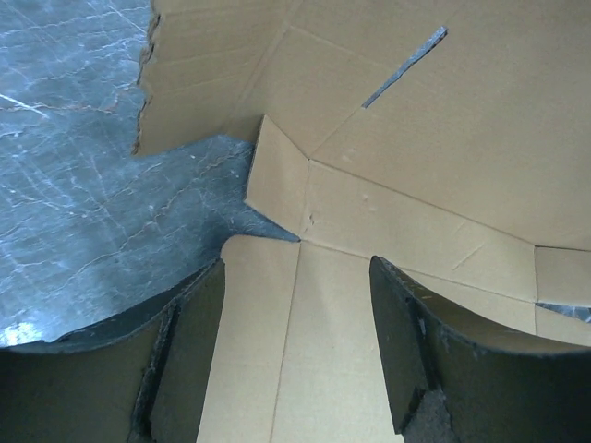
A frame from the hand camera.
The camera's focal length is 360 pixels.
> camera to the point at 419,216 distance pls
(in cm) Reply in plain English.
The camera is separated from the point at 419,216 by 28.7 centimetres.
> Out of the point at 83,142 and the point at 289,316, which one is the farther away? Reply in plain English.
Between the point at 289,316 and the point at 83,142, the one that lies farther from the camera is the point at 289,316.
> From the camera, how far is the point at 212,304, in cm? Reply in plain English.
Measured from the camera, the point at 212,304 is 13.0 centimetres away.
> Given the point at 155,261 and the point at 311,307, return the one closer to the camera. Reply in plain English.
Of the point at 155,261 and the point at 311,307, nearest the camera position is the point at 155,261.
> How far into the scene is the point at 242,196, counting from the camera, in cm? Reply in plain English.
Looking through the camera, the point at 242,196 is about 22.5 centimetres away.
